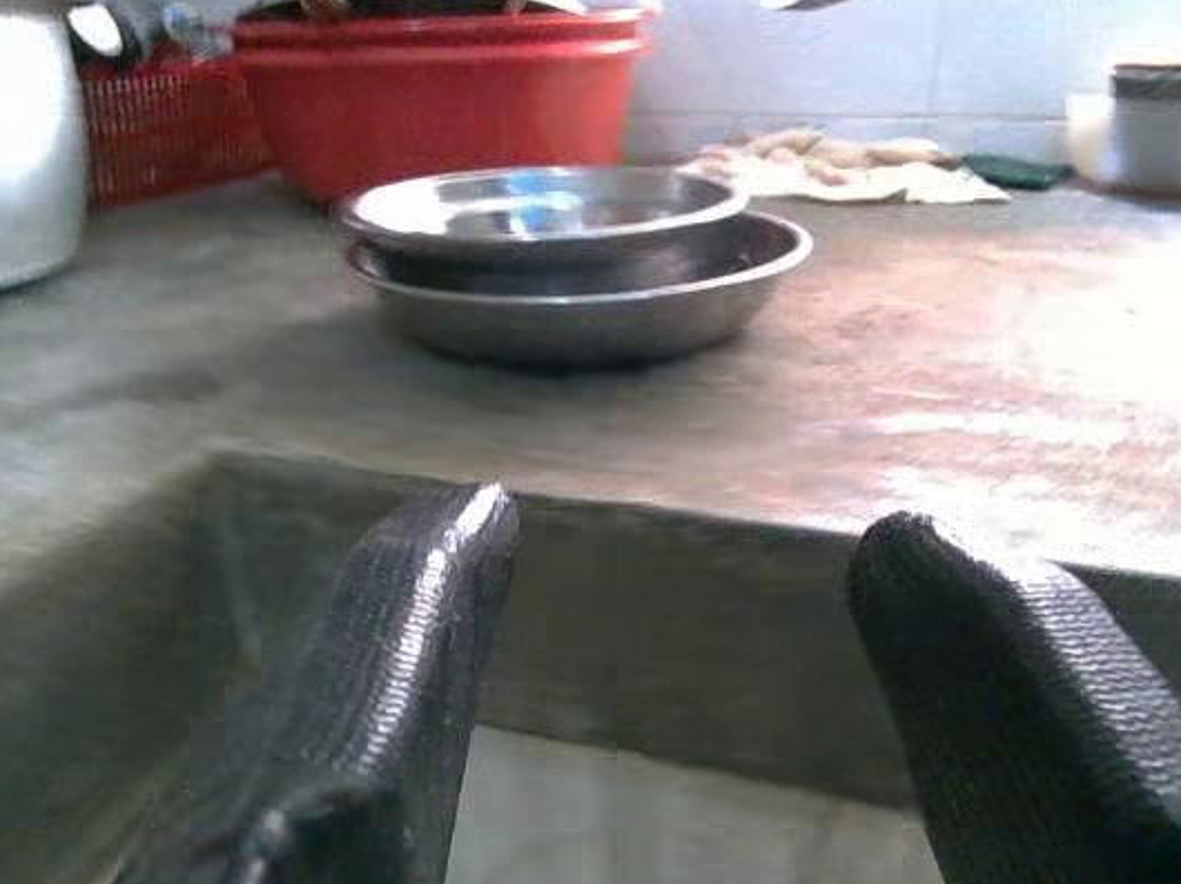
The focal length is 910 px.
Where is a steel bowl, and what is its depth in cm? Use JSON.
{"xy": [462, 212], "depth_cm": 37.4}
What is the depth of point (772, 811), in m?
0.252
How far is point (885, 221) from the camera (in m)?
0.516
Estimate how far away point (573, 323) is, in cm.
26.8
